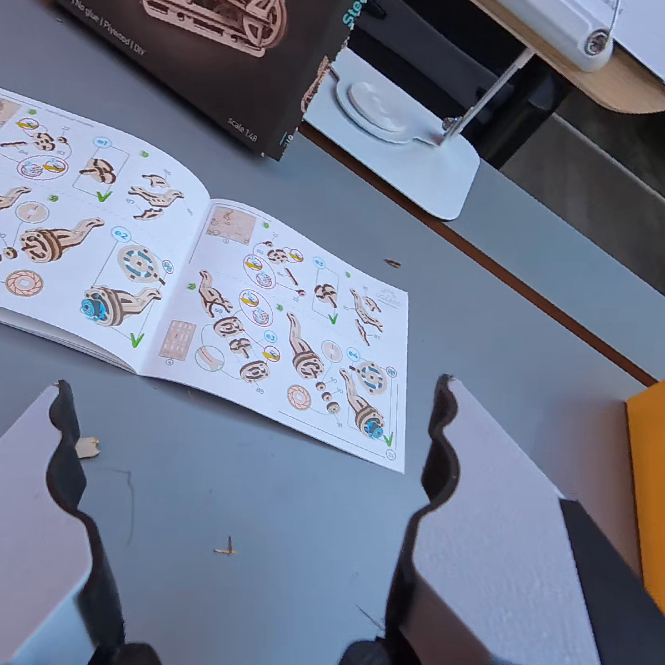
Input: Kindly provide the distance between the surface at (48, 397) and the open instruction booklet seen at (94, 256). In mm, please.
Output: 128 mm
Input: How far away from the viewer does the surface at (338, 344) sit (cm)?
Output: 27.8 cm
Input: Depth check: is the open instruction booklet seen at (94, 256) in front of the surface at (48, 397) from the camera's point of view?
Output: no
